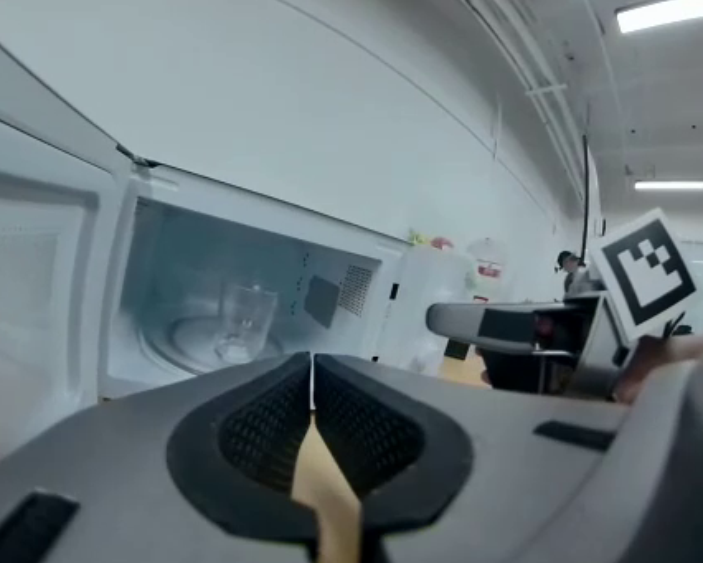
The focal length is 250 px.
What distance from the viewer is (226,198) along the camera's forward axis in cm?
19.9

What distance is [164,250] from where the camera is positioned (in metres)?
0.377

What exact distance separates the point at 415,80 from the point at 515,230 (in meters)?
1.936

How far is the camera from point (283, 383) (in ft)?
0.299

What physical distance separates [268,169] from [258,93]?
35.2 centimetres

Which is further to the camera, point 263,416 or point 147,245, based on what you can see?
point 147,245

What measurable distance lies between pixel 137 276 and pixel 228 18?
1.226m

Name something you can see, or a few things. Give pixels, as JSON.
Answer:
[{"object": "clear glass cup", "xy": [243, 321]}]

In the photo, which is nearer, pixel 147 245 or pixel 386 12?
pixel 147 245

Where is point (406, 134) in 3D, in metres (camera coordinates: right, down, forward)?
(0.365, -0.879, 1.356)

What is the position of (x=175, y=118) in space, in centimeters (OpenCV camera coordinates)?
(-66.2, -60.6, 66.8)

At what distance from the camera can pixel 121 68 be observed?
47.5cm

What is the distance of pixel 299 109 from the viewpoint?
3.117ft

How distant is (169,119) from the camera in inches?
25.80

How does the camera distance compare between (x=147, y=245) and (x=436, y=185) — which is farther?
(x=436, y=185)

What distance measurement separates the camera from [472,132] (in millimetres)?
1780

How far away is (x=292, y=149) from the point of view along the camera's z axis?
0.979 metres

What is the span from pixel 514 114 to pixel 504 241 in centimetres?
148.1
